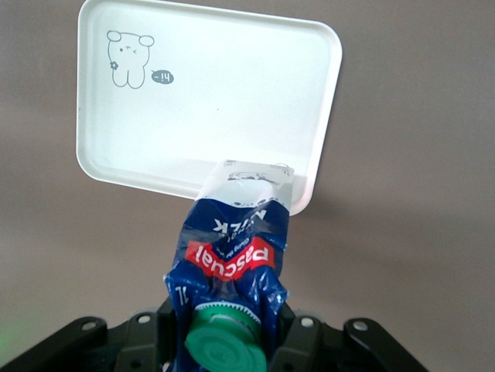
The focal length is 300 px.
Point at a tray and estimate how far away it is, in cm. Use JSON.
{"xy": [208, 101], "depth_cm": 36.7}
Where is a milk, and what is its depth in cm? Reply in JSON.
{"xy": [231, 270], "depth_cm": 12.5}
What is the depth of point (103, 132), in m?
0.40
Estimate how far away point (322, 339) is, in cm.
10.6
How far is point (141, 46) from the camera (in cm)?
36.4
